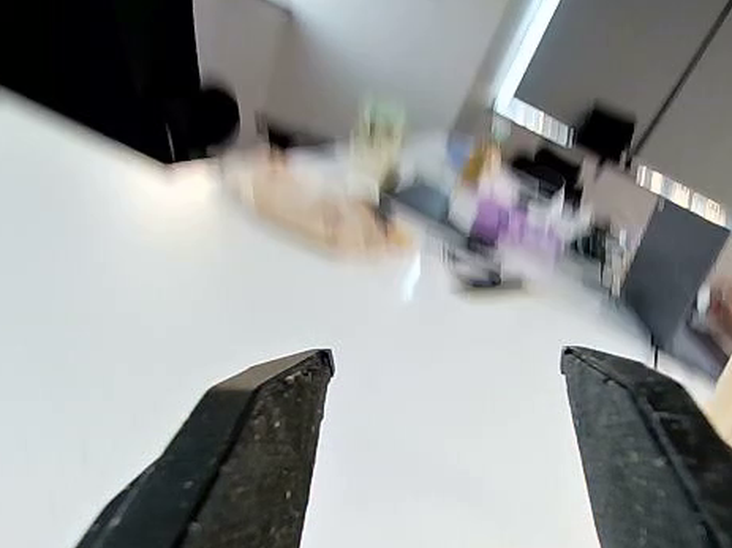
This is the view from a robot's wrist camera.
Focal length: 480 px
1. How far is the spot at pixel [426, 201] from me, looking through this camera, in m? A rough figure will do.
0.98 m
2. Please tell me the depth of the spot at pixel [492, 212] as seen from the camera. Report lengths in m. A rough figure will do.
0.85 m
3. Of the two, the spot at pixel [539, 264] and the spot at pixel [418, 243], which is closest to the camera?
the spot at pixel [418, 243]
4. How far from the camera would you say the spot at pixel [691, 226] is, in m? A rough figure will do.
0.75 m
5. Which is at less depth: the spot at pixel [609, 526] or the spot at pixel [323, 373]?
the spot at pixel [609, 526]
